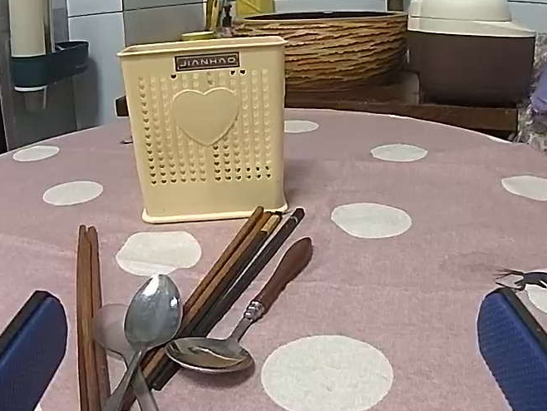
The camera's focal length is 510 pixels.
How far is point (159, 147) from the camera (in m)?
0.433
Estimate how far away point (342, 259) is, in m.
0.378
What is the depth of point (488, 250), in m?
0.370
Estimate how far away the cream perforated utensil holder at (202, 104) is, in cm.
43.9
